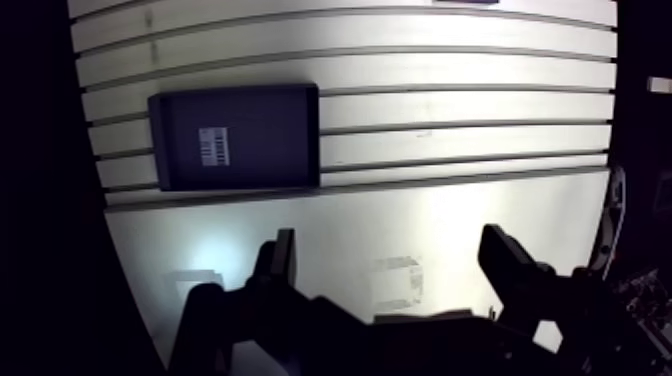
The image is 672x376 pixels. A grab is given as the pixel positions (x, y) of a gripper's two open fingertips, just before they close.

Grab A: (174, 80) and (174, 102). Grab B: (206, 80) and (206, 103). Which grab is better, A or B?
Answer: B

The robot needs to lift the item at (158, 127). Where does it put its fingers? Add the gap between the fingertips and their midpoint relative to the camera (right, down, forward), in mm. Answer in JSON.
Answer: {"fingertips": [[232, 79], [233, 103]], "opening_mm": 30, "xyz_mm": [-108, -123, 450]}

